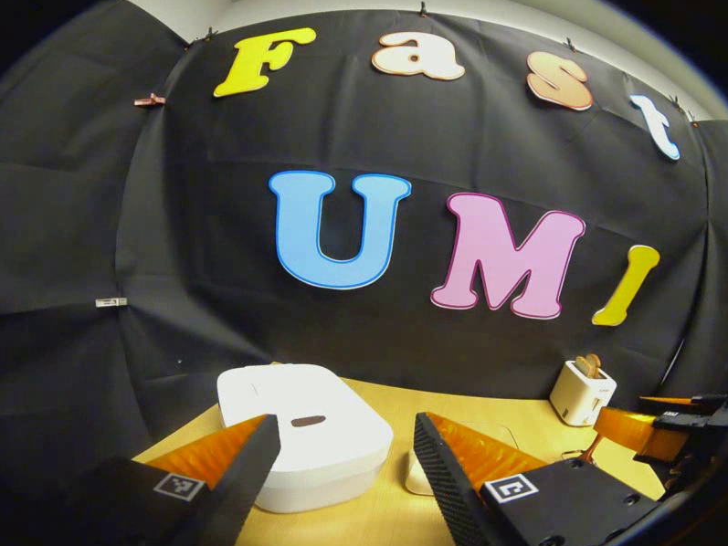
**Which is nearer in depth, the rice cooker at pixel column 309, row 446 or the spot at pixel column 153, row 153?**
That's the rice cooker at pixel column 309, row 446.

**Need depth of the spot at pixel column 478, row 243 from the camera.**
It's roughly 64.2 centimeters from the lens.

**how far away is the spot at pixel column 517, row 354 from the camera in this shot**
70.4 centimeters, roughly.

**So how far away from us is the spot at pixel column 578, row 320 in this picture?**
64.3 centimeters or so.

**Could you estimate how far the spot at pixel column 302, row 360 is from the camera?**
Roughly 81.1 centimeters.

